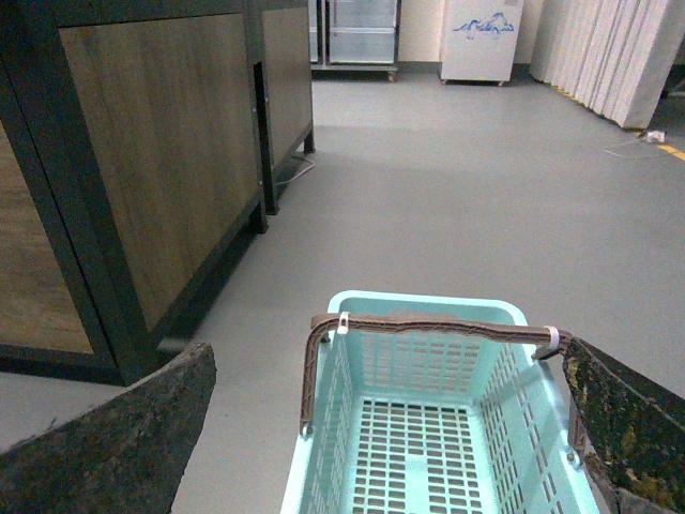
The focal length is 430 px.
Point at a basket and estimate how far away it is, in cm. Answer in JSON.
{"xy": [431, 422], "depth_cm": 68.4}
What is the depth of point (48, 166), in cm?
51.2
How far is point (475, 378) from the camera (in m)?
0.67
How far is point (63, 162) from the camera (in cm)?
50.4
